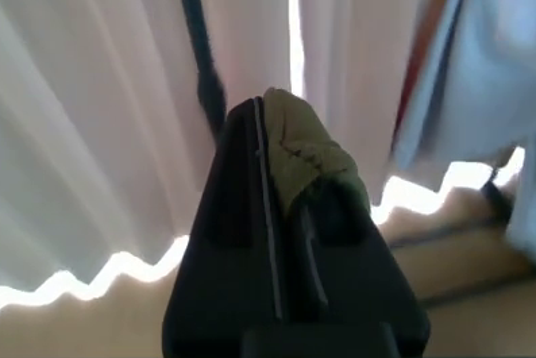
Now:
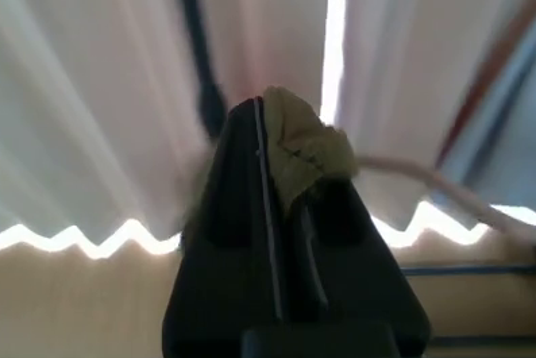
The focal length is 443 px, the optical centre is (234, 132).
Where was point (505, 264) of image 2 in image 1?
[470, 221]
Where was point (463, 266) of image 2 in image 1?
[437, 230]
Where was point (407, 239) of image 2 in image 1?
[382, 214]
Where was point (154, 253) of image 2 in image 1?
[148, 281]
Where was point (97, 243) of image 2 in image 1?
[88, 282]
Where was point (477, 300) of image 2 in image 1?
[453, 259]
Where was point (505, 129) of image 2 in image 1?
[447, 87]
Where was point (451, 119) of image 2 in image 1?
[401, 89]
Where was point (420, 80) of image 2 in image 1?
[370, 58]
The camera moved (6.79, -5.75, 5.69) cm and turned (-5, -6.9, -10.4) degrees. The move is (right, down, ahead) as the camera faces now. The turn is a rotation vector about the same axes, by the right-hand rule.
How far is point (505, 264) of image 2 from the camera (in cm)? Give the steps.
Same point in image 1: (470, 221)
Lens distortion: small
With the camera's turn undone = (470, 221) rotated by (5, 6.9, 10.4) degrees = (520, 235)
Parallax in y = 235 - 264 = -29 px
Pixels from centre = 235 - 132 = 103 px
Depth = (focal length × move down - pixels from centre × move ahead) / parallax = (443 × (-5.75) - 103 × 5.69) / (-29) = (-2547.25 - 586.07) / (-29) = -3133.32 / (-29) = 108.0 cm
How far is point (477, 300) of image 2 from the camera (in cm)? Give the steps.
Same point in image 1: (453, 259)
Lens distortion: small
With the camera's turn undone = (453, 259) rotated by (5, 6.9, 10.4) degrees = (492, 269)
Parallax in y = 269 - 300 = -31 px
Pixels from centre = 269 - 132 = 137 px
Depth = (focal length × move down - pixels from centre × move ahead) / parallax = (443 × (-5.75) - 137 × 5.69) / (-31) = (-2547.25 - 779.53) / (-31) = -3326.78 / (-31) = 107.3 cm
